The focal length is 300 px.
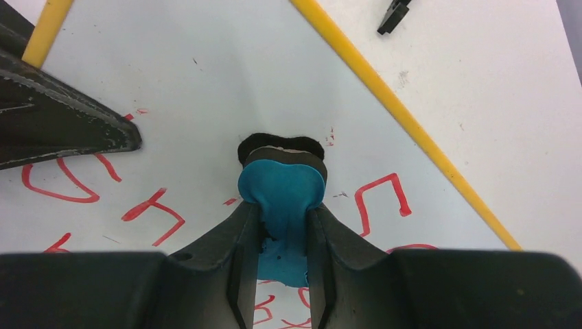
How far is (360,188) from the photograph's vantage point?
0.489 ft

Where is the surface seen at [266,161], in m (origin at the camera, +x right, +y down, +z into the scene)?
(-0.009, -0.001, 0.115)

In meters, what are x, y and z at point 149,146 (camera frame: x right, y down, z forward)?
(-0.062, -0.008, 0.132)

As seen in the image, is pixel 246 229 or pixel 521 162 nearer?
pixel 246 229

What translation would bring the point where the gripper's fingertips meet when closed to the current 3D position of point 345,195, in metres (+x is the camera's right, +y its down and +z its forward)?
(0.032, -0.002, 0.002)

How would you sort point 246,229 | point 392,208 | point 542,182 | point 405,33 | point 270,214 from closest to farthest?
point 246,229 → point 270,214 → point 392,208 → point 405,33 → point 542,182

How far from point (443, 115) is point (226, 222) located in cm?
35.6

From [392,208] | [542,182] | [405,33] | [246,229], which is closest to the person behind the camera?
[246,229]

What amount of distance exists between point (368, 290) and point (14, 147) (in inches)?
5.83

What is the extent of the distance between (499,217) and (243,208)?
416 millimetres

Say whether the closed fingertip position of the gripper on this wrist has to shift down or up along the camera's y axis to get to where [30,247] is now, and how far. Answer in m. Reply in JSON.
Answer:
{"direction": "down", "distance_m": 0.032}

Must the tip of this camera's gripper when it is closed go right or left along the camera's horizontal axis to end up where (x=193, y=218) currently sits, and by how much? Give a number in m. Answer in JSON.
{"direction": "left", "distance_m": 0.049}

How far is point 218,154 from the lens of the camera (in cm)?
13.5

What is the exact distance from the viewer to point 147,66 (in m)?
0.11

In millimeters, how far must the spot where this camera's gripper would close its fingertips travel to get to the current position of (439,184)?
80

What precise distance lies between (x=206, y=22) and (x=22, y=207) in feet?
0.48

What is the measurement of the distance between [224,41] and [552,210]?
0.52 m

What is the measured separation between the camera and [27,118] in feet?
0.37

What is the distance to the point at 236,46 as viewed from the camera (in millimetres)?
103

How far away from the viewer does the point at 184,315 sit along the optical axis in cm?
4.6

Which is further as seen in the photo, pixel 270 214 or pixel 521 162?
pixel 521 162

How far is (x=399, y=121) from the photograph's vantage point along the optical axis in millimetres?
126

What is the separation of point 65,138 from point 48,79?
0.03 meters

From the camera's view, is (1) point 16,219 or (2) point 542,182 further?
(2) point 542,182

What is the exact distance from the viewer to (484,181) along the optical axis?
391 mm

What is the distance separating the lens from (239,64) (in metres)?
0.11

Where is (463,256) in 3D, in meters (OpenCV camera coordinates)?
(0.020, 0.010, 0.033)
